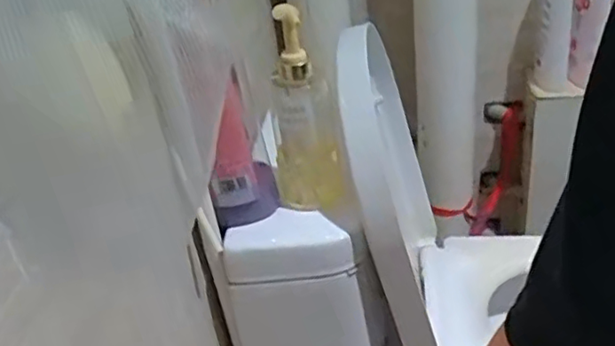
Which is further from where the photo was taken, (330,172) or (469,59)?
(469,59)

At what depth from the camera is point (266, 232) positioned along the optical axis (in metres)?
0.685

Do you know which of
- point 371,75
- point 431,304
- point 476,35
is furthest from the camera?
point 476,35

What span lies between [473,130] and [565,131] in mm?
201

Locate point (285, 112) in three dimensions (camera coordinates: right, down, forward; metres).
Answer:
(-0.022, -0.060, 0.616)

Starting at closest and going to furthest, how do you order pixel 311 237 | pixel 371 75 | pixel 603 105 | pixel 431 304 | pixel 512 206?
pixel 603 105 → pixel 311 237 → pixel 371 75 → pixel 431 304 → pixel 512 206

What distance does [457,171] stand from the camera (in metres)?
1.248

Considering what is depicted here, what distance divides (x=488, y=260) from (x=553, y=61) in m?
0.363

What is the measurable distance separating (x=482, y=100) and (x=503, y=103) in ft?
0.163

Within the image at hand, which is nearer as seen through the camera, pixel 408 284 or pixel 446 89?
pixel 408 284

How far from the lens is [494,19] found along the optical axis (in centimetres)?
110.1

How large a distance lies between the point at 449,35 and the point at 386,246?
400 millimetres

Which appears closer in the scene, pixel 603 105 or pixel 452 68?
pixel 603 105

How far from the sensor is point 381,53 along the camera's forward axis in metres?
0.814

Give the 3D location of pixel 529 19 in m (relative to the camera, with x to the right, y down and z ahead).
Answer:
(0.407, -0.282, 1.130)

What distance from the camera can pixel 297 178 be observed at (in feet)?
2.258

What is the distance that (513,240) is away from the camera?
40.95 inches

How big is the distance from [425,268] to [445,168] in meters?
0.301

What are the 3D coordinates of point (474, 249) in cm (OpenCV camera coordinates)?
(27.9, 12.8, 102.0)

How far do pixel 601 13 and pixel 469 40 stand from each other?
22.3 cm

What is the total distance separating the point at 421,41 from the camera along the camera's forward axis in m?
1.067

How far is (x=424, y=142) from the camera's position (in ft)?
3.871

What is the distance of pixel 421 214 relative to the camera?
104.5cm
